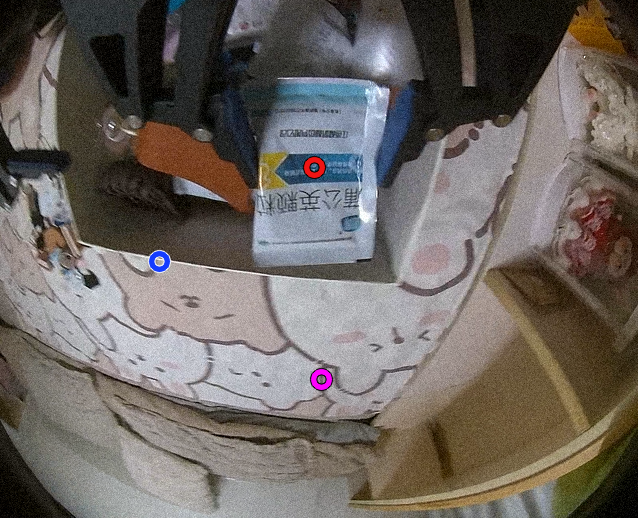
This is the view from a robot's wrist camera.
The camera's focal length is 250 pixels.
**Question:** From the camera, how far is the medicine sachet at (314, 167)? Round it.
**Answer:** Depth: 11 centimeters.

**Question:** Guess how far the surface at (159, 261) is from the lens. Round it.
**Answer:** 29 centimeters or so.

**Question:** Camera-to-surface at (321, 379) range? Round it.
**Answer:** Around 42 centimeters.

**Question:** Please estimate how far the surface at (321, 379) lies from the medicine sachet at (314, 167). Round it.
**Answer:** About 43 centimeters.

